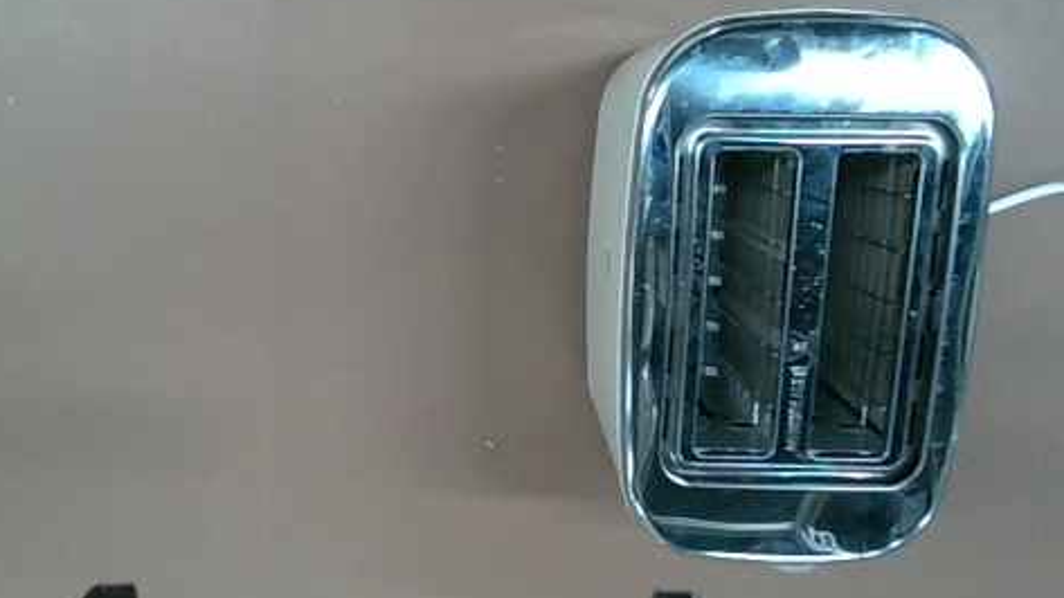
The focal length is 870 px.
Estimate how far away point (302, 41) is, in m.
0.54
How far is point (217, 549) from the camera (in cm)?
61.1
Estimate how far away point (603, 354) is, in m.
0.47
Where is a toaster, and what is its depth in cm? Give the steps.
Pixel: (792, 313)
Opposite edges: (770, 560), (799, 12)
Apparent span = √((799 - 770)² + (560 - 12)²) = 549 px
Actual span ≈ 24.5 cm
Distance from the camera = focal length · actual span / apparent span = 870 · 24.5 / 549 = 38.8 cm
